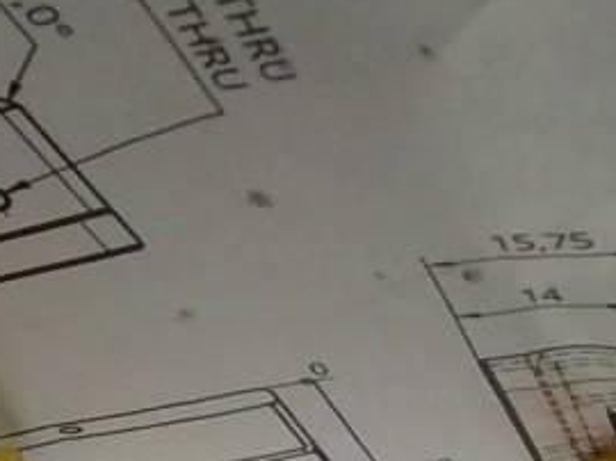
Input: Does the spot at pixel (12, 39) sit beyond the 130mm mark from the camera?
[A] Yes [B] No
Output: [B] No
Input: How far into the scene is the spot at pixel (391, 364), counting from the camera?
[A] 452mm [B] 142mm [C] 79mm [D] 253mm
Output: [C] 79mm
Input: What's the depth of the spot at pixel (58, 112) in this frame?
[A] 15mm [B] 30mm [C] 61mm
Output: [C] 61mm
